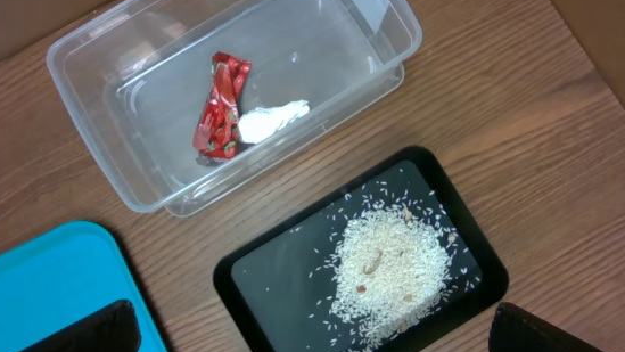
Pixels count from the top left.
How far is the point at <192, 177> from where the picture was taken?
429 mm or so.
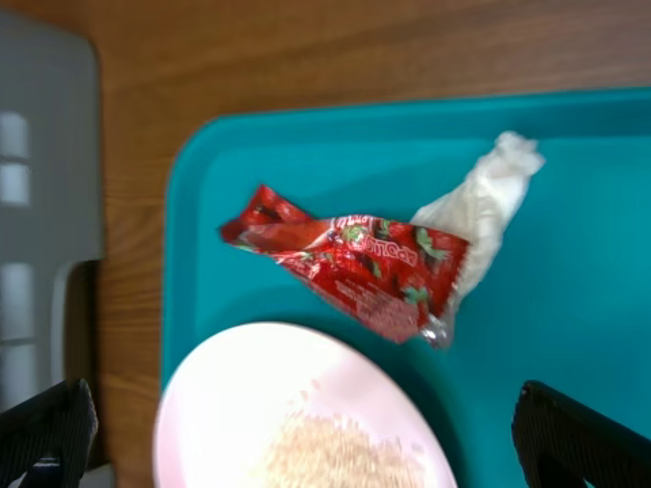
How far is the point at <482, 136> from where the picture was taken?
207 mm or so.
